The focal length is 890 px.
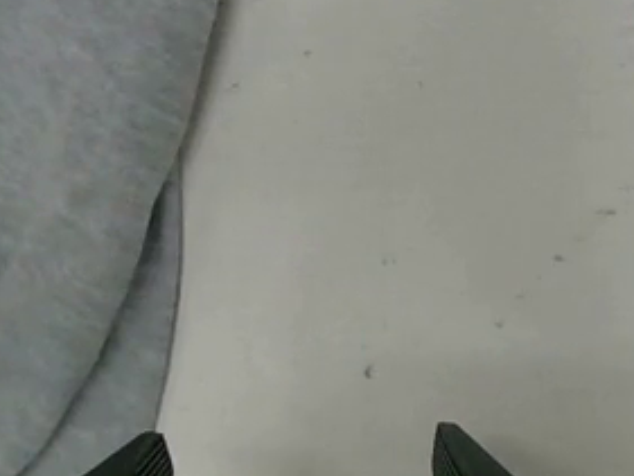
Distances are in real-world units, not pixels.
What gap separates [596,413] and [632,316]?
0.75 inches

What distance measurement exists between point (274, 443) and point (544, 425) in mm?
61

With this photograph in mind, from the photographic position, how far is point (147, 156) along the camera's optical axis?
8.36 inches

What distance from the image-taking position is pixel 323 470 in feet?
0.616

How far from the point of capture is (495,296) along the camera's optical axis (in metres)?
0.171

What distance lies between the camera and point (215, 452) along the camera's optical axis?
0.663 ft

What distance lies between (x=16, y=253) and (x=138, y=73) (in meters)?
0.060

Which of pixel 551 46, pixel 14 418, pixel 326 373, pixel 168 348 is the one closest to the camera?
pixel 551 46

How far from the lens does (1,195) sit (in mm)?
237

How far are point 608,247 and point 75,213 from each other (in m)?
0.129

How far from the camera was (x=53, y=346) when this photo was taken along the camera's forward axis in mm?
227

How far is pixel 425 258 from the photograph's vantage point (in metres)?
0.178

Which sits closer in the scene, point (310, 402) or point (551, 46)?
point (551, 46)

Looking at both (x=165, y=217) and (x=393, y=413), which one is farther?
(x=165, y=217)

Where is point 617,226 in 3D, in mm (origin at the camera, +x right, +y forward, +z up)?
(54, 160, 2)

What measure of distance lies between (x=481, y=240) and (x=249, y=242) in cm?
5.4

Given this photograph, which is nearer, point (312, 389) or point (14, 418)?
point (312, 389)

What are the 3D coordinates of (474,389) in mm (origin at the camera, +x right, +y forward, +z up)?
(31, 172, -30)

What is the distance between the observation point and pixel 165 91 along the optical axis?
0.689 feet

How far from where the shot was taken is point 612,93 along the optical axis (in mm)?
161

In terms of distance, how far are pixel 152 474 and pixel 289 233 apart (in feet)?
0.238

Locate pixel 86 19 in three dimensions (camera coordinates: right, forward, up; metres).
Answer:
(-0.056, 0.222, 0.053)

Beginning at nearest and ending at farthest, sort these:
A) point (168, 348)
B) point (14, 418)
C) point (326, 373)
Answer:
point (326, 373), point (168, 348), point (14, 418)
